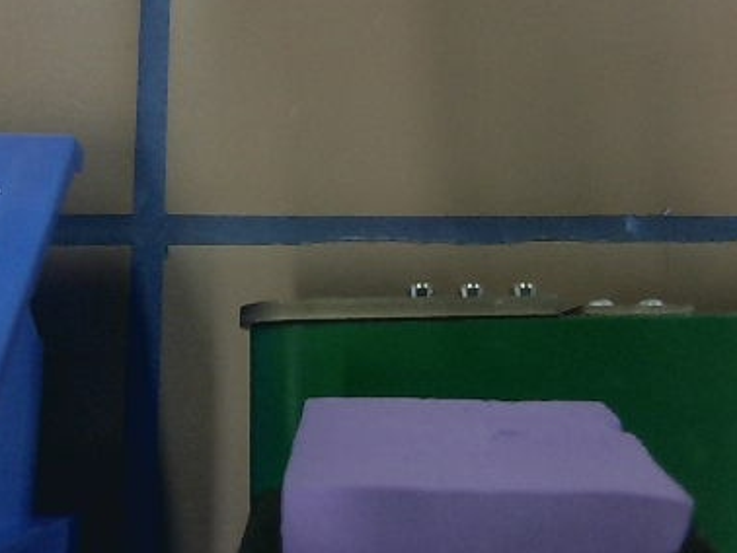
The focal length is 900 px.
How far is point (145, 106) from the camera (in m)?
0.301
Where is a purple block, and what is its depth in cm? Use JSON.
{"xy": [478, 540], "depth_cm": 13.4}
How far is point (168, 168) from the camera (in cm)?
29.7
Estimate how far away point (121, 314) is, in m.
0.284
